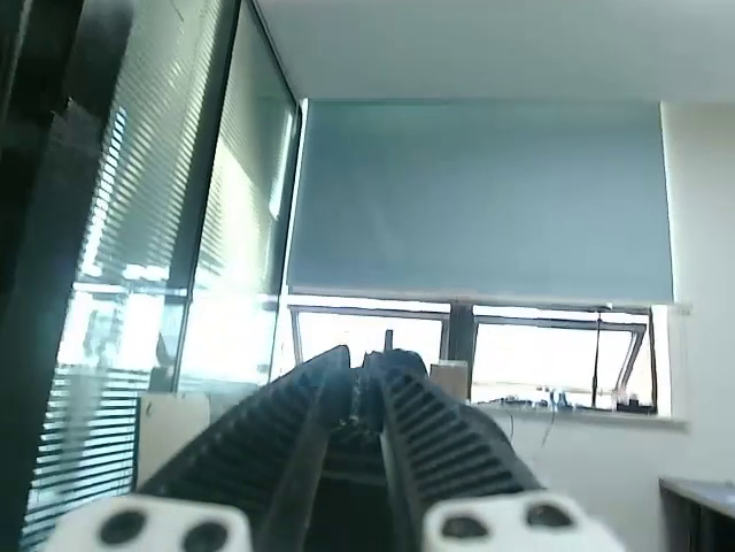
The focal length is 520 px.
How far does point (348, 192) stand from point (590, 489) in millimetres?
1702

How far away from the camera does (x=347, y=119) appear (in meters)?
2.475

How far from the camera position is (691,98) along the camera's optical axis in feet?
6.828

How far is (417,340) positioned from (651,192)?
4.071ft

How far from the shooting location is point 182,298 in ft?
4.942

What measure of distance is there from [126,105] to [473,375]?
1.834 m

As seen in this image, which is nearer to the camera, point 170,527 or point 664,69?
point 170,527

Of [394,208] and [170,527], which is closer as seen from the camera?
[170,527]

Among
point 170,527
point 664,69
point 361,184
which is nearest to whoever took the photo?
point 170,527

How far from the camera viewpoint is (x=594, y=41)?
1824 mm

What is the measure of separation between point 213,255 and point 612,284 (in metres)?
1.679

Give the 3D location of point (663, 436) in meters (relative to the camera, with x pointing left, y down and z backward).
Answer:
(-1.239, 0.697, -2.266)

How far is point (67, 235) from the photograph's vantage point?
105.5 centimetres

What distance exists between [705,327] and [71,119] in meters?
2.496

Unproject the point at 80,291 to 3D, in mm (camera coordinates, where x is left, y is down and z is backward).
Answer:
(635, 32, -1108)

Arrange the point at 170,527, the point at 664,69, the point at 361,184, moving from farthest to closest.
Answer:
1. the point at 361,184
2. the point at 664,69
3. the point at 170,527

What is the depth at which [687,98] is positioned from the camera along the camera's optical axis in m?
2.084

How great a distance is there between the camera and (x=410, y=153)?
2.427m

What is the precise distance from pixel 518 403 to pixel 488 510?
8.066 ft

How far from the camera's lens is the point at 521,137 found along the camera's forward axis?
239.0 centimetres

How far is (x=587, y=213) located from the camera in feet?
7.617

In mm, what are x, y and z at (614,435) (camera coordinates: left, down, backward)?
(-1040, 700, -2291)
